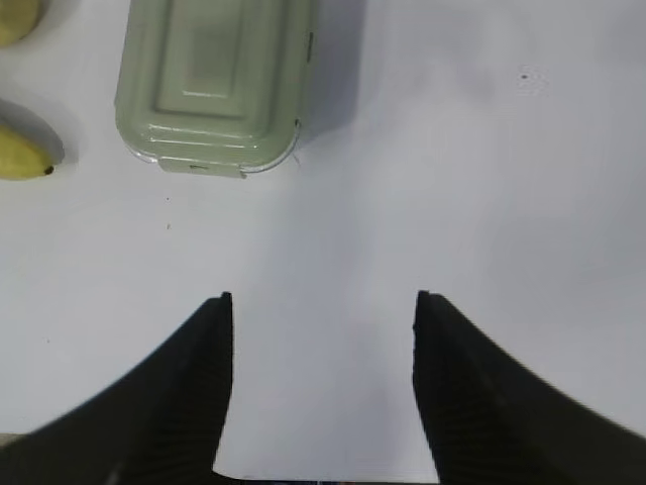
In this picture, how far from the camera is the lunch box @ column 212, row 81? Tell me briefly.
Answer:
Looks like 26.5 cm.
In this picture, how far from the camera is the point at column 422, row 386? Tell me briefly.
Answer:
Looks like 11.1 cm.
In this picture, how far from the camera is the point at column 368, row 118? Tell me briefly.
Answer:
Looks like 32.1 cm.
In this picture, how far from the camera is the point at column 79, row 166? Tell me briefly.
Answer:
Looks like 33.3 cm.
In this picture, how far from the camera is the point at column 445, row 192? Tell me briefly.
Answer:
Looks like 31.3 cm.
